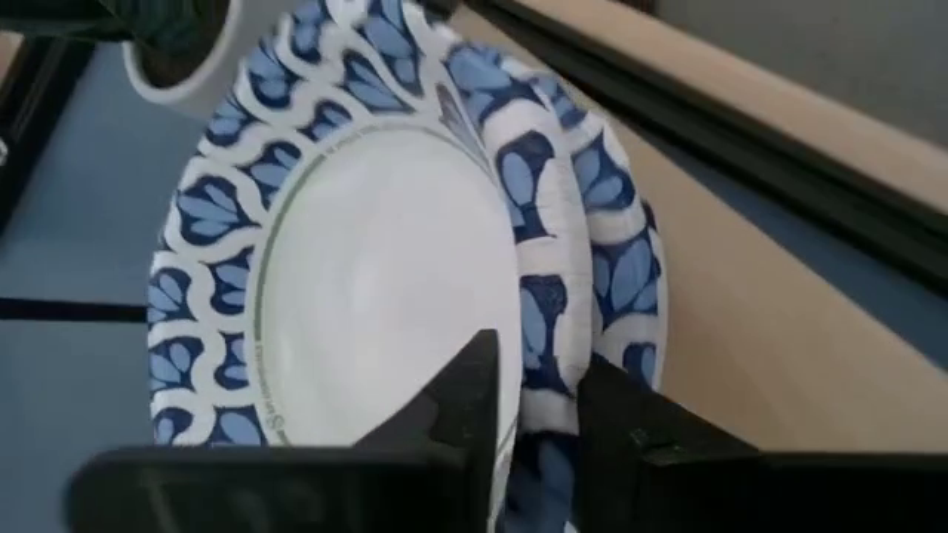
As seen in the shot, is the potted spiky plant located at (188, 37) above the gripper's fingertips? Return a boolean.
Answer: True
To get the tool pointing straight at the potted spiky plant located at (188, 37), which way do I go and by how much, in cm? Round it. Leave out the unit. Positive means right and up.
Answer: (-15, 8)
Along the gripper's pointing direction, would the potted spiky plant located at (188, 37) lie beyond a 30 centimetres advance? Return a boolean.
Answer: False
